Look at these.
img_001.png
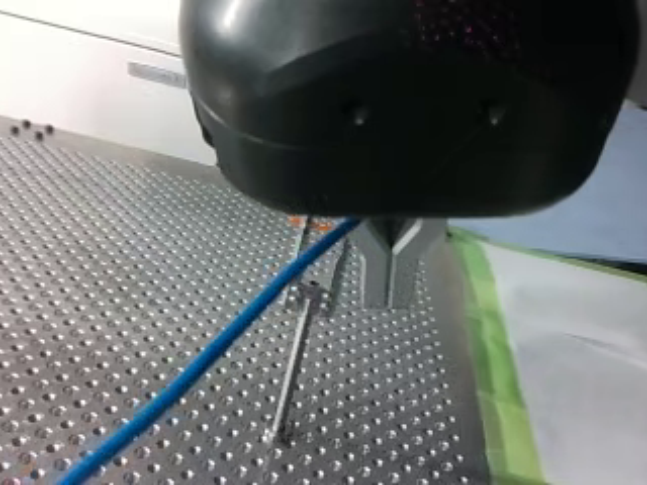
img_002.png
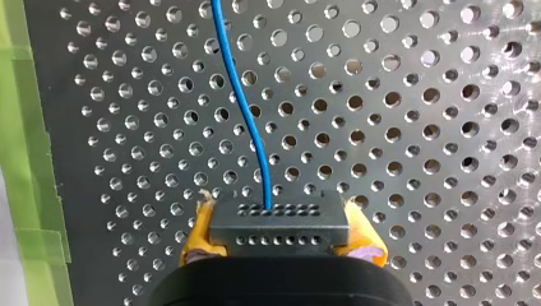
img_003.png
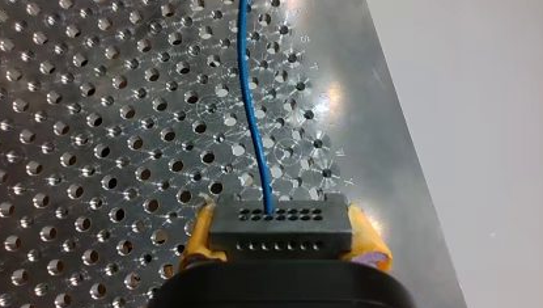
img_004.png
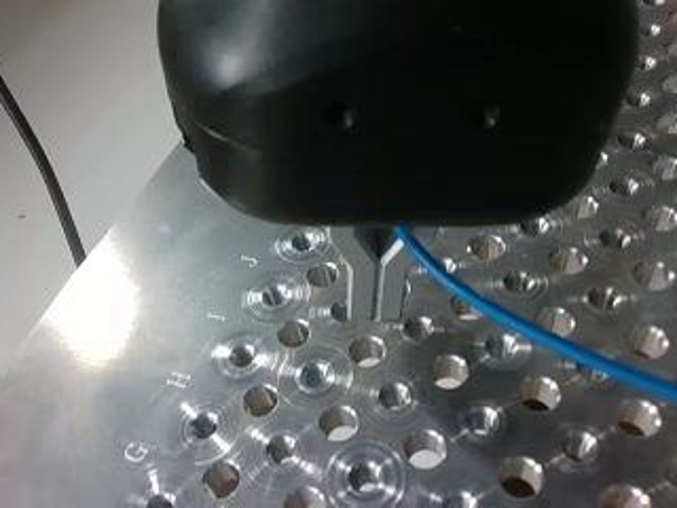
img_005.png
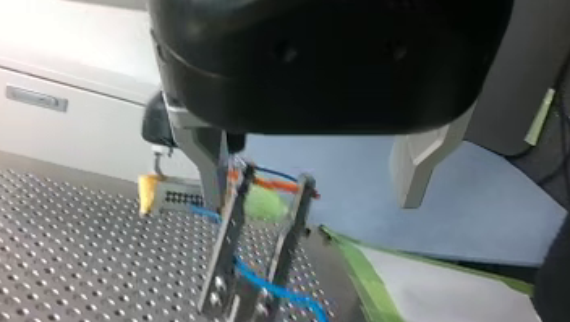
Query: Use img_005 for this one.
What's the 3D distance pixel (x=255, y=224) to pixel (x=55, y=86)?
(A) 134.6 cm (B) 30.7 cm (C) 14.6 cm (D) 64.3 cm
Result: (D) 64.3 cm
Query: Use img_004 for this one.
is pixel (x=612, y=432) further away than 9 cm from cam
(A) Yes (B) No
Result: (A) Yes
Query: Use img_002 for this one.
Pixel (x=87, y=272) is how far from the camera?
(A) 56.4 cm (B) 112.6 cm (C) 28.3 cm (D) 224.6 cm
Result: (C) 28.3 cm
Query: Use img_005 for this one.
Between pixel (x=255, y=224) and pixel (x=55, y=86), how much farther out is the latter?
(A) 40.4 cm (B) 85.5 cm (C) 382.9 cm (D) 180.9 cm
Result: (A) 40.4 cm
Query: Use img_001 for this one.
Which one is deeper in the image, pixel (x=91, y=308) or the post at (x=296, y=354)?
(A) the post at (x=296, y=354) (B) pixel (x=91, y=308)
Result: (B) pixel (x=91, y=308)
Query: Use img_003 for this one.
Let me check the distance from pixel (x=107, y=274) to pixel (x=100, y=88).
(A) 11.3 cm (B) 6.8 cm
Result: (A) 11.3 cm
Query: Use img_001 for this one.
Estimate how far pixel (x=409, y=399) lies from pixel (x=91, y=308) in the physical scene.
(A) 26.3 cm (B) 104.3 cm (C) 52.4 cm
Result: (A) 26.3 cm
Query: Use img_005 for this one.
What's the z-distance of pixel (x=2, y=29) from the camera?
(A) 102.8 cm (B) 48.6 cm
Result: (A) 102.8 cm
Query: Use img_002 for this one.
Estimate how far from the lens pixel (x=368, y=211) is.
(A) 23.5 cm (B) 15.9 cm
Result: (A) 23.5 cm
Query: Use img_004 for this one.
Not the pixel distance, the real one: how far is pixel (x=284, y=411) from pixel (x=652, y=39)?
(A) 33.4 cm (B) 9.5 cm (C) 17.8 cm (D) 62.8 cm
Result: (C) 17.8 cm
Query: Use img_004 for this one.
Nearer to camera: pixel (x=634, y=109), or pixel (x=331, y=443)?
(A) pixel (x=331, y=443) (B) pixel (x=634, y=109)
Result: (A) pixel (x=331, y=443)
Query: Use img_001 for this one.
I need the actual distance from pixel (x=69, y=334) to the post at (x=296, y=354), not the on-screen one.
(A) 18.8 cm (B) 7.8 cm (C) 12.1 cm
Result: (A) 18.8 cm
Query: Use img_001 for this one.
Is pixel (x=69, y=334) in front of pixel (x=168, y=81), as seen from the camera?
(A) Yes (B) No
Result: (A) Yes
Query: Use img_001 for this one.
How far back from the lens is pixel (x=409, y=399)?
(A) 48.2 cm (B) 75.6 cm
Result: (A) 48.2 cm
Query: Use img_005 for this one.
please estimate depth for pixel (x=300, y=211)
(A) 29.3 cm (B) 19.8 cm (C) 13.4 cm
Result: (B) 19.8 cm
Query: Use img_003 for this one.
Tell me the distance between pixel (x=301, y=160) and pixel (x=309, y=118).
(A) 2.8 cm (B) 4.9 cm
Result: (A) 2.8 cm
